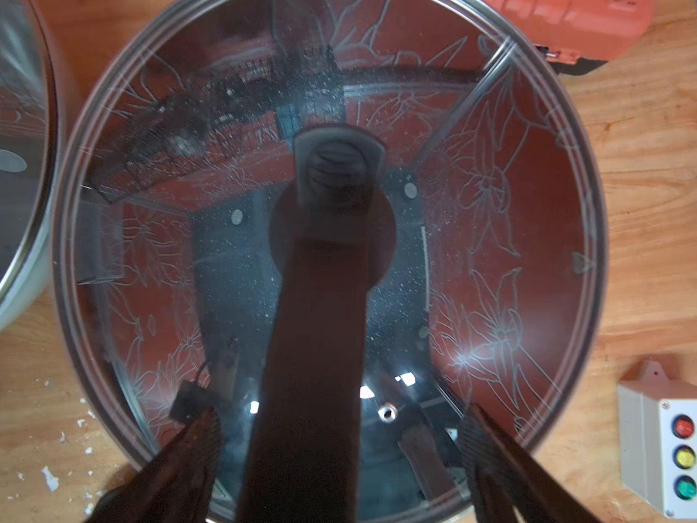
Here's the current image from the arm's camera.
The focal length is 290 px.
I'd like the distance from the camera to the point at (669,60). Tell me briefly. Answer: It's about 27.0 centimeters away.
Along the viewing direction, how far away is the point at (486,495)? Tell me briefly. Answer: About 8.6 centimeters.
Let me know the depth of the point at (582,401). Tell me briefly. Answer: Estimated at 26.0 centimeters.
